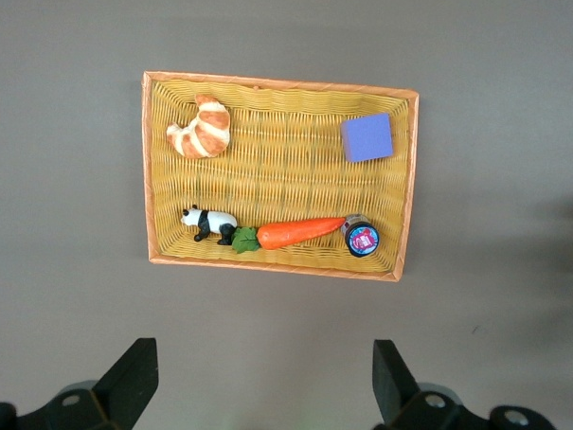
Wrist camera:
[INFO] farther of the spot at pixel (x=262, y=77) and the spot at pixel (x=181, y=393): spot at pixel (x=181, y=393)
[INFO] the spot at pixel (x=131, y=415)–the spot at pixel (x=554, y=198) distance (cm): 69.4
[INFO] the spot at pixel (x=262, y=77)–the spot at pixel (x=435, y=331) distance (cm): 52.3
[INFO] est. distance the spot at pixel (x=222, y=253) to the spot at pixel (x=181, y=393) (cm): 29.8
